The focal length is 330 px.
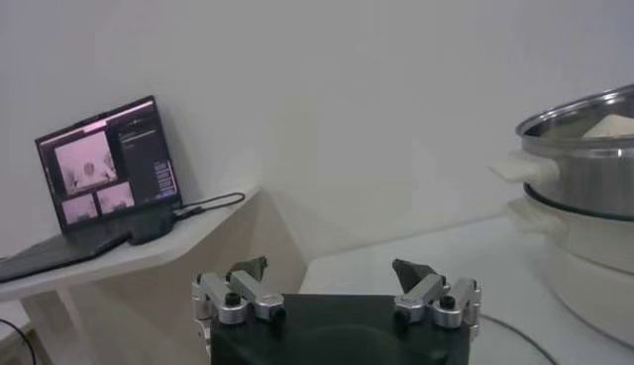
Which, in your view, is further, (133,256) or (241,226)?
(241,226)

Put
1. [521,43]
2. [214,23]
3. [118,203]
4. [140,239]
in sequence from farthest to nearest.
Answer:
[118,203]
[214,23]
[521,43]
[140,239]

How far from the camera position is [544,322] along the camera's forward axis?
0.383 meters

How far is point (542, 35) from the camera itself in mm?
600

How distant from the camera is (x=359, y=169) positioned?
0.703 m

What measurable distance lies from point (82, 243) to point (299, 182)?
16.81 inches

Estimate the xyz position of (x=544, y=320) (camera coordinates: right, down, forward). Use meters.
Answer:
(0.270, 0.163, 0.386)

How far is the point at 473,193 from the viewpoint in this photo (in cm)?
67.7

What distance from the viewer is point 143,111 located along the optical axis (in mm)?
723

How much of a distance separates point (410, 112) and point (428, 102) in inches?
1.54

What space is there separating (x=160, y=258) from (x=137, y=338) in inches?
26.24

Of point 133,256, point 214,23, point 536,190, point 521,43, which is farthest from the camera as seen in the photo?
point 214,23

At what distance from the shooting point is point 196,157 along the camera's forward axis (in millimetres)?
756

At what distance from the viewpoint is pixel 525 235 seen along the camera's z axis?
22.59 inches

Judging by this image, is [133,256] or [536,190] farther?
[133,256]

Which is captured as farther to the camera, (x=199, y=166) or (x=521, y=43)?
(x=199, y=166)

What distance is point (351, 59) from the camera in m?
0.658

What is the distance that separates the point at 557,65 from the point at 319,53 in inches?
17.86

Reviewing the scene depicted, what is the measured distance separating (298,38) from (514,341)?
0.622 metres

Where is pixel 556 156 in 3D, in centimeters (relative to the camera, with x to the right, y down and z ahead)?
(23.2, -2.7, 31.5)

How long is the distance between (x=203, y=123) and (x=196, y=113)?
2.7 centimetres

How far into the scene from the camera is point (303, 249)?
764 millimetres

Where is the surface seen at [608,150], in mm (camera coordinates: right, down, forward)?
(243, -28, 270)
